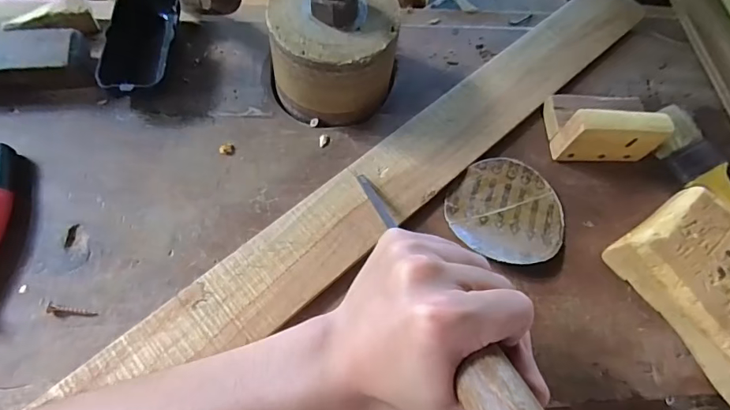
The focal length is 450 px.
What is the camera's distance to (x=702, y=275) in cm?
31.1

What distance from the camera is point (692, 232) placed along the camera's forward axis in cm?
32.3

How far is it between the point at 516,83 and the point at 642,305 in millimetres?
208

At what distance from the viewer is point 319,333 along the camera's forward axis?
9.65 inches

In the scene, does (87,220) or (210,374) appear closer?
(210,374)

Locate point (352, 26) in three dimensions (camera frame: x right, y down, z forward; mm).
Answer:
(-10, -132, 335)

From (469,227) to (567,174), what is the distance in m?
0.105

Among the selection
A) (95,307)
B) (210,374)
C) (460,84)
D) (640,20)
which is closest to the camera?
(210,374)

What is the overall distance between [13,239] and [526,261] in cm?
36.5

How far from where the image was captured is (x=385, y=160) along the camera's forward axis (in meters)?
0.365

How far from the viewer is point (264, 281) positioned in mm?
313

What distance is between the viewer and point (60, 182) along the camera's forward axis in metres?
0.336

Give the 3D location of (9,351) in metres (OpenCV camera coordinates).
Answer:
(-0.231, 0.095, 0.287)

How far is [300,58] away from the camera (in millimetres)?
324

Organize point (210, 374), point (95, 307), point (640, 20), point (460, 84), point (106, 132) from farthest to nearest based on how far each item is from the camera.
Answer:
point (640, 20) → point (460, 84) → point (106, 132) → point (95, 307) → point (210, 374)

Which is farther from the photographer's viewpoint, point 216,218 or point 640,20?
point 640,20

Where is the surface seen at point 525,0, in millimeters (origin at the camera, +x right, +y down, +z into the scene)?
(212, -271, 609)

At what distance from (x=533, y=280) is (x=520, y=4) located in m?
0.423

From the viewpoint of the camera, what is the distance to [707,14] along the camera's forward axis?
470mm

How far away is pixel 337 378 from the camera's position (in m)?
0.230

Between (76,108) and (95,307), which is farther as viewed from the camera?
(76,108)

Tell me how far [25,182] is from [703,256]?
0.486 meters

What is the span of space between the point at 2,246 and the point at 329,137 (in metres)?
0.247
